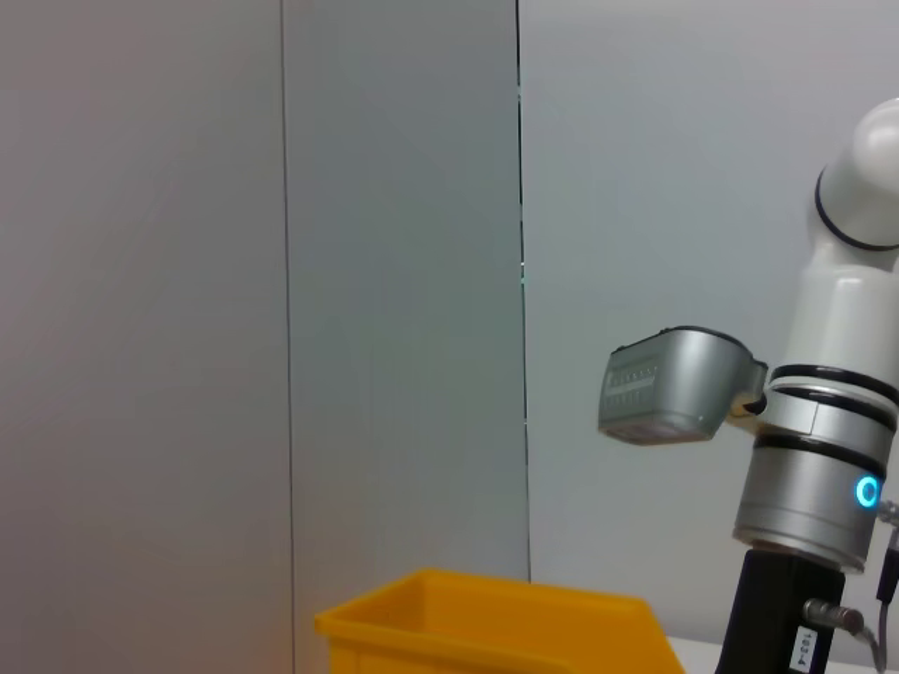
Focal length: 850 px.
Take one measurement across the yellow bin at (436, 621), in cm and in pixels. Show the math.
Actual size: about 23.0 cm
Edges: (316, 622), (655, 622)
Size in the image = 655 - 316 = 339 px
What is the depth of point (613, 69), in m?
0.934
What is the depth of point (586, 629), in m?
0.612
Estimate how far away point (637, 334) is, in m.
0.924
